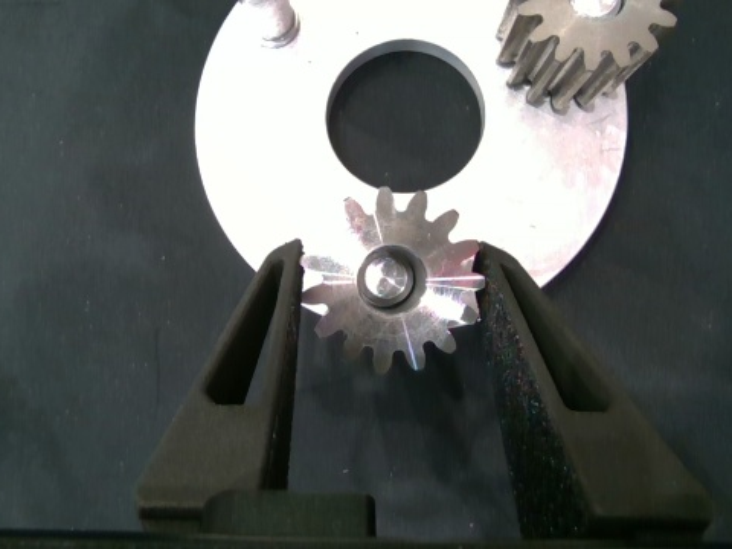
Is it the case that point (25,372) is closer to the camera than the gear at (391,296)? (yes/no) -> no
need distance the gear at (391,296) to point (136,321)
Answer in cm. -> Approximately 9.4 centimeters.
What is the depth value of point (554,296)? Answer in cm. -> 15.9 centimeters.
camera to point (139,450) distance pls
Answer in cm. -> The depth is 15.9 centimeters.
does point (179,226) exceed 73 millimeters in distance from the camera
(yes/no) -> yes
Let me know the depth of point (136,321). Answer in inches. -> Roughly 6.3 inches from the viewpoint.
